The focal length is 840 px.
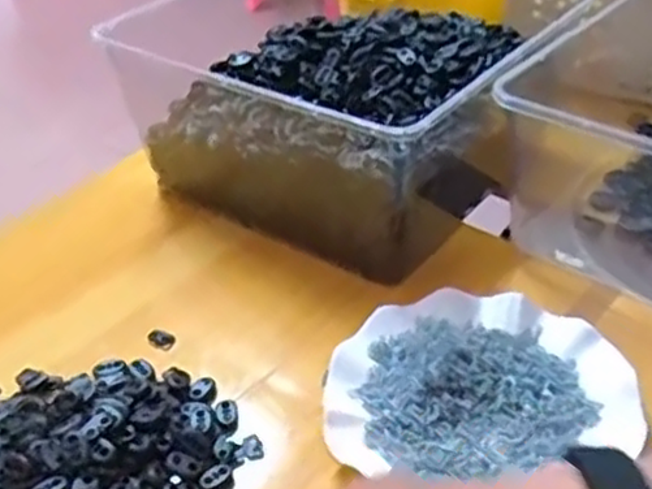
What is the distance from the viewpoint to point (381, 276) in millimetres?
631

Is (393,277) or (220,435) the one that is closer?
(220,435)

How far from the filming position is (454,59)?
0.69 meters

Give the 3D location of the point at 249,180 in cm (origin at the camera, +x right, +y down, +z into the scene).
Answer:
(-5.9, -4.9, 64.5)

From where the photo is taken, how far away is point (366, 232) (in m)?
0.61

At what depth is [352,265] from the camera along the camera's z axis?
25.20 inches

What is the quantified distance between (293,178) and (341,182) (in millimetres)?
42

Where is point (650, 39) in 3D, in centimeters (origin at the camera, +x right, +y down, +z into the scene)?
(30.6, -19.3, 79.3)

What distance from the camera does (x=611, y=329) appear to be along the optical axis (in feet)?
1.95

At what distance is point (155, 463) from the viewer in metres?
0.48

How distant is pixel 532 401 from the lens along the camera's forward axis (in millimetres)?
509

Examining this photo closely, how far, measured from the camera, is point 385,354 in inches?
21.12

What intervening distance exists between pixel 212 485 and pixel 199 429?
1.40 inches

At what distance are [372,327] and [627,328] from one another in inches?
7.22

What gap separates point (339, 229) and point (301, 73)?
179 millimetres

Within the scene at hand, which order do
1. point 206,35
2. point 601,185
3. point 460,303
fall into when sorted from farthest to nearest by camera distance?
point 206,35
point 601,185
point 460,303

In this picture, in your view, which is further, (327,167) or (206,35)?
(206,35)

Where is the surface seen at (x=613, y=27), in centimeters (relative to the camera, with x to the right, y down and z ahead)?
(27.4, -20.6, 80.1)

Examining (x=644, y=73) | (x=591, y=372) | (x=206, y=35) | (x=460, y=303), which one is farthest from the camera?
(x=206, y=35)

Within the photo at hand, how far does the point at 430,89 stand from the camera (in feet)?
2.23

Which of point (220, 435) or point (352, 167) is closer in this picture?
point (220, 435)

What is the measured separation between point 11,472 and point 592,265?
43.7 cm

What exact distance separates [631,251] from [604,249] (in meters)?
0.02
